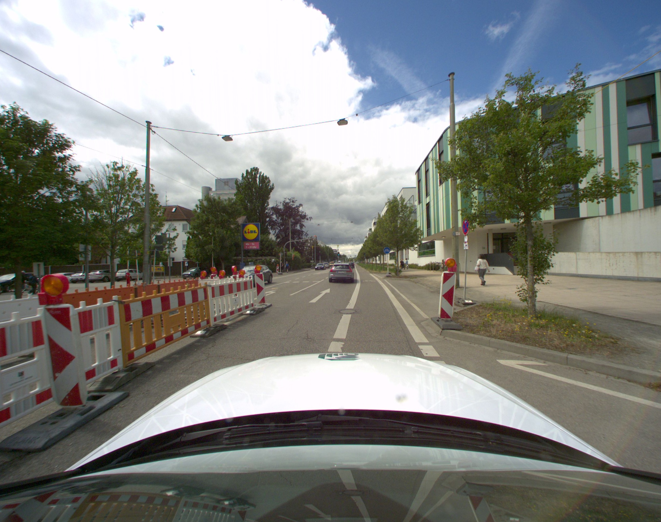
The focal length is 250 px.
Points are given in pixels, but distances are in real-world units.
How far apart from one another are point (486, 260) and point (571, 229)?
9.04m

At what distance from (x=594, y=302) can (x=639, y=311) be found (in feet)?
3.99

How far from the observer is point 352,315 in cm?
667

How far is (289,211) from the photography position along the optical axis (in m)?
67.8

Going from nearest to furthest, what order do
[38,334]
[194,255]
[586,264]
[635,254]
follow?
[38,334] < [635,254] < [586,264] < [194,255]

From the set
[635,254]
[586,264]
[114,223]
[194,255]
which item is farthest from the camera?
[194,255]

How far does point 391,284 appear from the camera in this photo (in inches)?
639

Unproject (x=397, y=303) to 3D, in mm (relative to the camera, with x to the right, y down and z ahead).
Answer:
(2184, 1511, 8673)

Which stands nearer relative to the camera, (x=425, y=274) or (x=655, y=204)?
(x=655, y=204)

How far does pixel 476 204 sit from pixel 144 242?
20085mm

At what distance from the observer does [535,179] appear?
4946 mm

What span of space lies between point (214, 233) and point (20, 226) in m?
20.1

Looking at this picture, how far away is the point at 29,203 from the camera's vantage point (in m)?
9.89

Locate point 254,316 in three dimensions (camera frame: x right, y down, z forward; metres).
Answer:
(-2.24, 1.55, 6.86)

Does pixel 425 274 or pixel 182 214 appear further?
pixel 182 214

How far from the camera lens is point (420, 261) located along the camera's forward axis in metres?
40.0

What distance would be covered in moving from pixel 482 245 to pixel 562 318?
18.5 meters

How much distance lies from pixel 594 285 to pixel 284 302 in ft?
40.3

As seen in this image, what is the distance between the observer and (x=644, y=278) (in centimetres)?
1078

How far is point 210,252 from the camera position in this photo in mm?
29575

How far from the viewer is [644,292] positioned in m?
8.01

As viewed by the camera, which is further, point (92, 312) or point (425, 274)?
point (425, 274)

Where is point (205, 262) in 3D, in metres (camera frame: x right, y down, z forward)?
(-16.97, 0.35, 32.33)
